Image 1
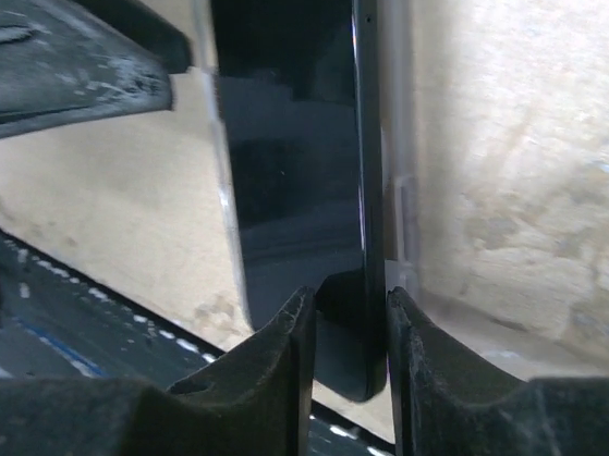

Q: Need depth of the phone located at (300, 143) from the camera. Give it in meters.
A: 0.146 m
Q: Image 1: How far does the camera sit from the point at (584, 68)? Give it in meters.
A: 0.112 m
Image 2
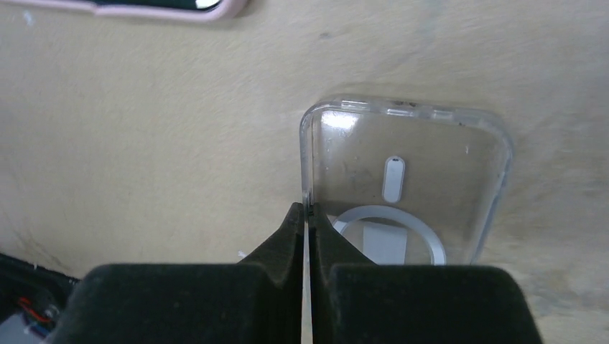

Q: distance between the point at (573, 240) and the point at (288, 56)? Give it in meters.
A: 0.132 m
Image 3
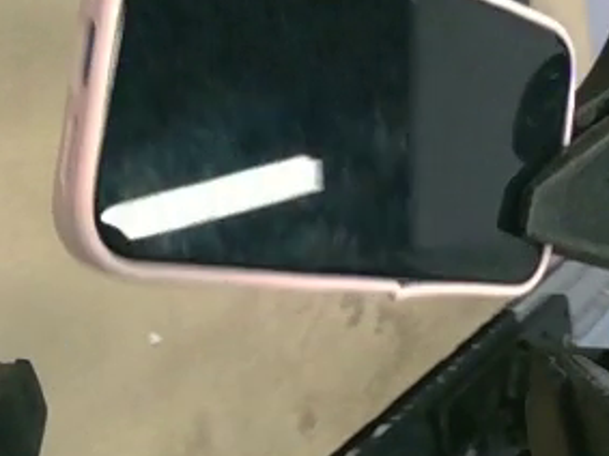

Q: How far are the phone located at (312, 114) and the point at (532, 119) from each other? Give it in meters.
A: 0.081 m
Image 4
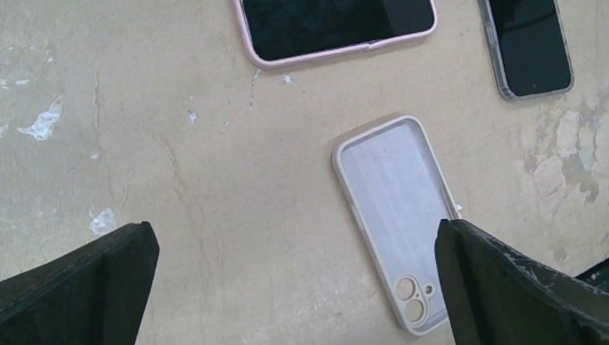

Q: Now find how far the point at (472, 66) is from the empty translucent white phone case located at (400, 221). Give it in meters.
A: 0.141 m
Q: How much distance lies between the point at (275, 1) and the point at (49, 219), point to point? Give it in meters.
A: 0.198 m
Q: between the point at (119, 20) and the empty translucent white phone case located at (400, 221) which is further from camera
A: the empty translucent white phone case located at (400, 221)
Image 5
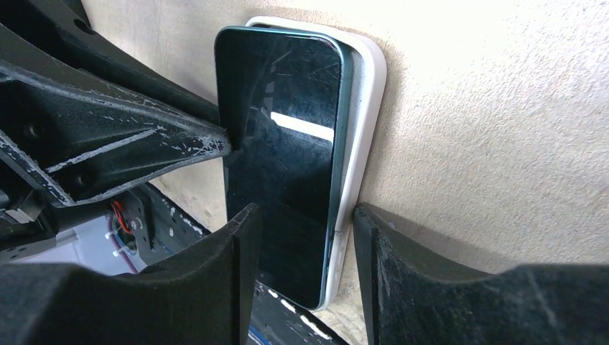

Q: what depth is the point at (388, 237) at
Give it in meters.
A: 0.098 m
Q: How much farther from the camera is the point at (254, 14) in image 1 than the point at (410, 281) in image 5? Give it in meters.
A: 0.078 m
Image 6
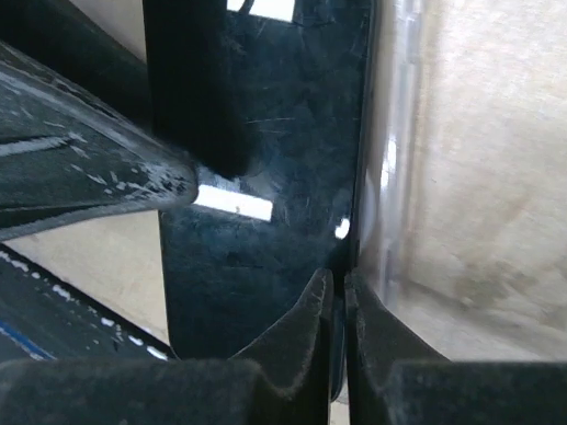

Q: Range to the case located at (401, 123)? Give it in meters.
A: 0.135 m
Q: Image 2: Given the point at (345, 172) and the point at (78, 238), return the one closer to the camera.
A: the point at (345, 172)
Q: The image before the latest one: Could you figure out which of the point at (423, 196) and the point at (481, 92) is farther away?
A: the point at (423, 196)
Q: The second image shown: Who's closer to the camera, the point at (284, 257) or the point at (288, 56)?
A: the point at (284, 257)
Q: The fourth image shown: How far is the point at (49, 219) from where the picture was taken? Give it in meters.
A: 0.297 m
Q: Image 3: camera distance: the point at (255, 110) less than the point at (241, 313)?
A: yes
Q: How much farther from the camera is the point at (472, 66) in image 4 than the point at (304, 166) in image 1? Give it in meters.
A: 0.242 m
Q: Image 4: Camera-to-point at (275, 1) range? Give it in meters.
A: 0.332 m
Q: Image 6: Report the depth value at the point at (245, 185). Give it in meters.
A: 0.160 m
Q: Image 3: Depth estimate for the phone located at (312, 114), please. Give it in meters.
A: 0.187 m
